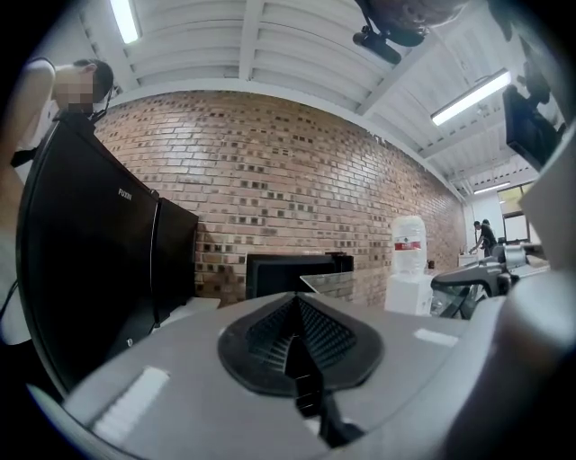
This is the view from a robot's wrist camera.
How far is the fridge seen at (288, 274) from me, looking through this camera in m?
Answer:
0.446
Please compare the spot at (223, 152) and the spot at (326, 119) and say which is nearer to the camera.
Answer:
spot at (223, 152)
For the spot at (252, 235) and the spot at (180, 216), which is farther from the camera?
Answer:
spot at (252, 235)
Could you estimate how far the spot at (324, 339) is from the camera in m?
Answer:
0.074
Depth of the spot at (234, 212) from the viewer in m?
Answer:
0.755
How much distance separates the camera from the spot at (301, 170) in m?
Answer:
0.917
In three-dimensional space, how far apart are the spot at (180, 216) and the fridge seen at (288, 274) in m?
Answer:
0.507
